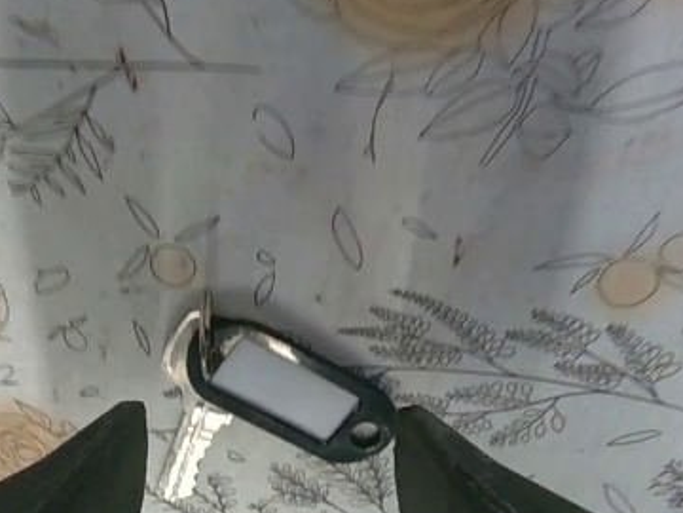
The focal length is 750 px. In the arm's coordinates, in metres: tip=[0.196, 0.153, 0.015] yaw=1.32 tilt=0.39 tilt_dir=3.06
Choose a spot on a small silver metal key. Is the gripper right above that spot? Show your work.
Small silver metal key: pixel (192, 447)
Going straight down, the gripper lands at: (273, 388)
Error right in the image ≈ -0.020 m
Error up in the image ≈ -0.016 m
Image right, in the arm's axes = (cos(yaw), sin(yaw)) = (cos(1.32), sin(1.32)) = (0.248, 0.969)
Image up, in the arm's axes = (-sin(yaw), cos(yaw)) = (-0.969, 0.248)
Move = error right · image right + error up · image up = -0.020 · (0.248, 0.969) + (-0.016) · (-0.969, 0.248) = (0.011, -0.023) m
Goal = tip + move = (0.196, 0.153) + (0.011, -0.023) = (0.207, 0.130) m
Length of the move = √(0.011² + (-0.023)²) = 0.025 m
Lined up (within 0.02 m)? 0.025 ≥ 0.02, so no
